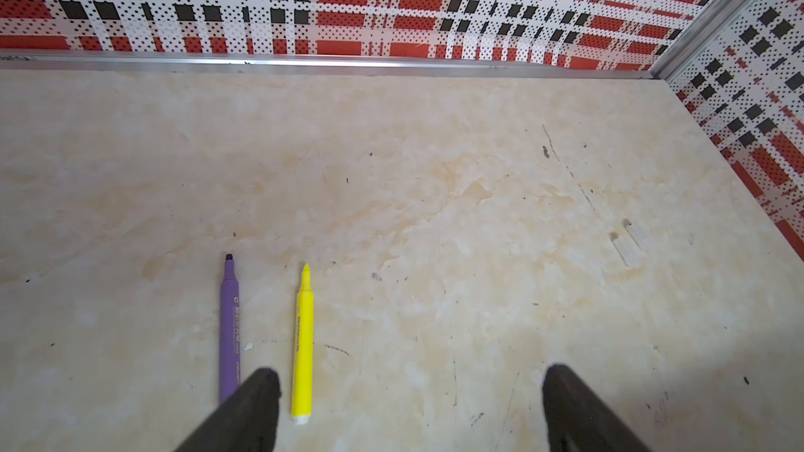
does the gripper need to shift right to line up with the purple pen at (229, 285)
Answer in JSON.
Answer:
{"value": false}
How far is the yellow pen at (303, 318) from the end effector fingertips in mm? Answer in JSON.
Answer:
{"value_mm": 249}
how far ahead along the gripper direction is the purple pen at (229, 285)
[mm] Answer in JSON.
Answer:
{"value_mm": 181}
